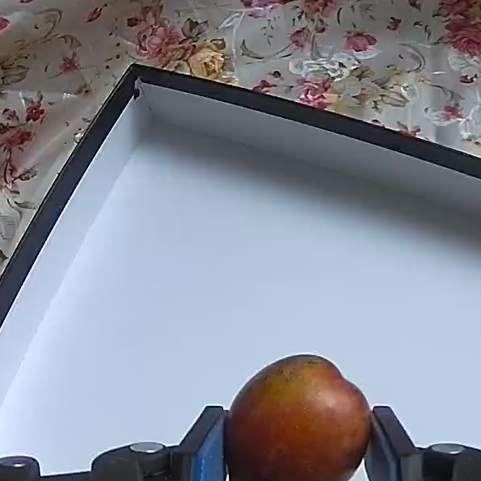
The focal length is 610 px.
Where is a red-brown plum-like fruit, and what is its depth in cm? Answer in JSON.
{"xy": [297, 431], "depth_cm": 11.9}
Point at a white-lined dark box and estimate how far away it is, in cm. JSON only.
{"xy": [354, 271], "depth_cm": 26.6}
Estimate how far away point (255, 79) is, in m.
0.319
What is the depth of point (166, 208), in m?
0.282
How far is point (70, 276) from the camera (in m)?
0.270
